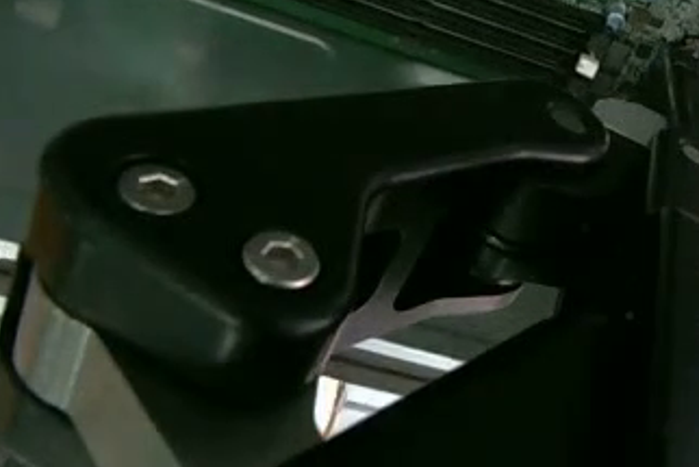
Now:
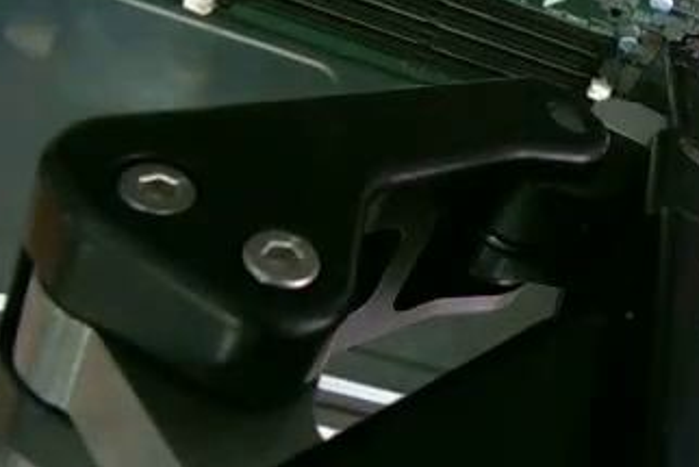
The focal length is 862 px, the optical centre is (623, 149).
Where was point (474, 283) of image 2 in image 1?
on the gripper
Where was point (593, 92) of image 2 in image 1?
[582, 67]
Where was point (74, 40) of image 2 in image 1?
[81, 14]
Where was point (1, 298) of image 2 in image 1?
[14, 247]
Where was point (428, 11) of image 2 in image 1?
out of view
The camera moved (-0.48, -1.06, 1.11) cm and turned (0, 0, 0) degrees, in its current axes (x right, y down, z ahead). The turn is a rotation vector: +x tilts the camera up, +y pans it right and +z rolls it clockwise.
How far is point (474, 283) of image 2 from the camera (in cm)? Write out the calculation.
Same point in image 1: it moves with the camera, so can't triangulate
Depth by eye: about 10.7 cm
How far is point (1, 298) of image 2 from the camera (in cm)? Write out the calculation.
Same point in image 1: (14, 247)
Lens distortion: too large to triangulate
Depth by eye: about 19.4 cm
